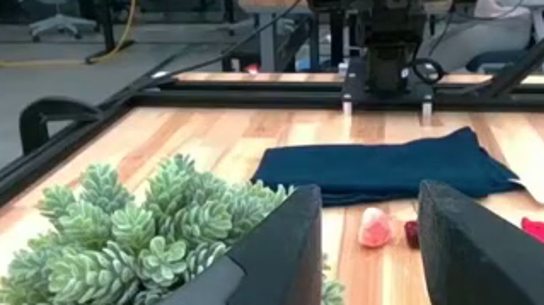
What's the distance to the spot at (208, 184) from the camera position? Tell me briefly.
Maybe 25.6 cm.
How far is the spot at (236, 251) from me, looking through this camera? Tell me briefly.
It's 7.8 cm away.
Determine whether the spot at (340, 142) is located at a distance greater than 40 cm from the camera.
Yes.
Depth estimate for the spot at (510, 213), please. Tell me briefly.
I'd say 47.3 cm.
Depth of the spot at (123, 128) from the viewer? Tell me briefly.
Somewhere near 72.2 cm.
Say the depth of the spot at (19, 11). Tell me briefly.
Maybe 462.1 cm.
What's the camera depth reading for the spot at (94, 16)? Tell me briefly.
Roughly 455.6 cm.
